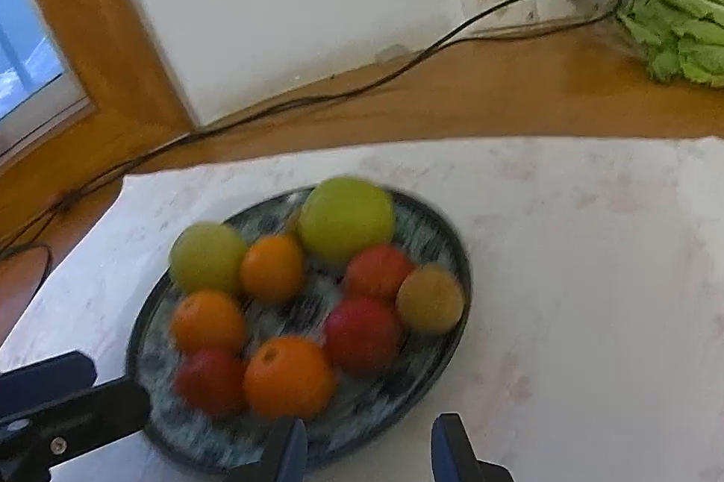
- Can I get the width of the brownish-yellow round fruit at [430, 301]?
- ~1.0 inches
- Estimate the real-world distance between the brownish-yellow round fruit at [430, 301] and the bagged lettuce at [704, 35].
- ~14.6 inches
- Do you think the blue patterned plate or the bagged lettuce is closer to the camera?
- the blue patterned plate
